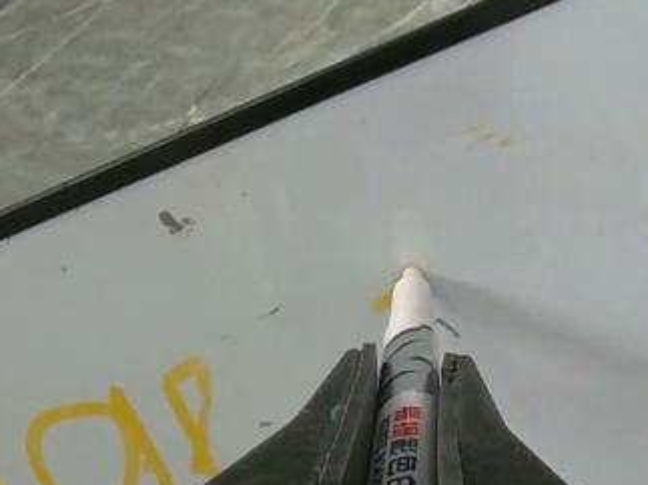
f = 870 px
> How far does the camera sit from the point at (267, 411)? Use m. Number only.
0.200
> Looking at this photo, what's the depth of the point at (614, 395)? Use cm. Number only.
18.5
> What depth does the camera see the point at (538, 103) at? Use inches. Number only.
6.7
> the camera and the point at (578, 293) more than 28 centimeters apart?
No
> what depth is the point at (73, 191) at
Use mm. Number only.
192
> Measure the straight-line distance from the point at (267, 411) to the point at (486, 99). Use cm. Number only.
8.5
